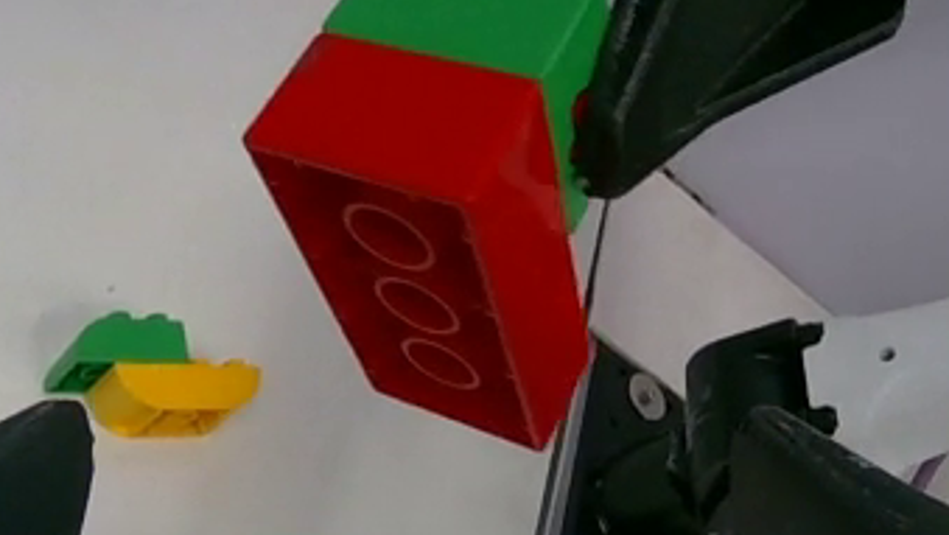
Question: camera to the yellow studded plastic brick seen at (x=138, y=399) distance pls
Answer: 41.2cm

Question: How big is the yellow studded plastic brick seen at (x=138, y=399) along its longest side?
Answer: 6.4cm

